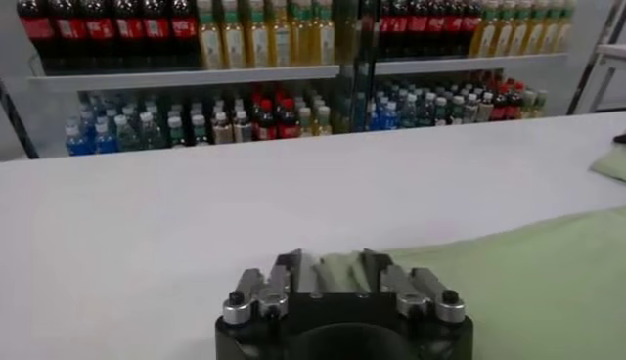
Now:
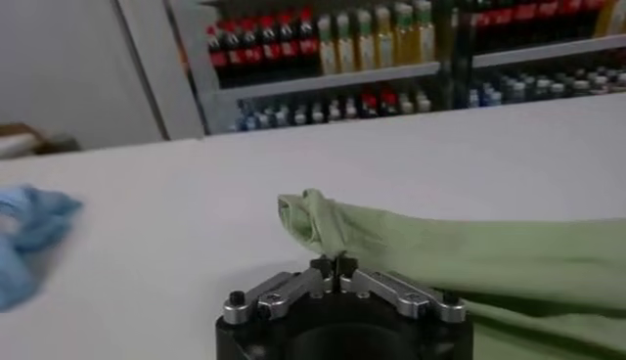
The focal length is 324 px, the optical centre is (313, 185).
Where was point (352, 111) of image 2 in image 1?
[242, 115]
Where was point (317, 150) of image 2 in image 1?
[227, 199]
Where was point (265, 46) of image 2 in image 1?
[119, 20]
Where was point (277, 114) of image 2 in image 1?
[142, 116]
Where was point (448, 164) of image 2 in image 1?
[450, 226]
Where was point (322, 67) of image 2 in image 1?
[203, 58]
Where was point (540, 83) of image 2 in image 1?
[428, 96]
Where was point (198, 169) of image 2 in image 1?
out of view
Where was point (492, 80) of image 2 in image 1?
[384, 88]
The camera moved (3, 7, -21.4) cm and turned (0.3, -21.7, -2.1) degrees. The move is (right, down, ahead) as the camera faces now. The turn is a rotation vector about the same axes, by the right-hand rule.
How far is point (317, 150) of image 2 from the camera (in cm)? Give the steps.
Same point in image 1: (227, 199)
Lens distortion: small
Without the rotation = (227, 199) rotated by (-0.3, 21.7, 2.1) degrees = (351, 199)
Parallax in y = 199 - 150 = 49 px
Pixels from centre = 199 - 185 = 14 px
Depth = (focal length * move down - pixels from centre * move ahead) / parallax = (324 * 7 - 14 * (-21.4)) / 49 = (2268 - (-299.6)) / 49 = 2567.6 / 49 = 52.4 cm
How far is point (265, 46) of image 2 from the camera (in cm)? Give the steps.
Same point in image 1: (119, 20)
Lens distortion: small
Without the rotation = (119, 20) rotated by (-0.3, 21.7, 2.1) degrees = (266, 39)
Parallax in y = 39 - 46 = -7 px, too small to triangulate
Depth by eye: about 121.0 cm
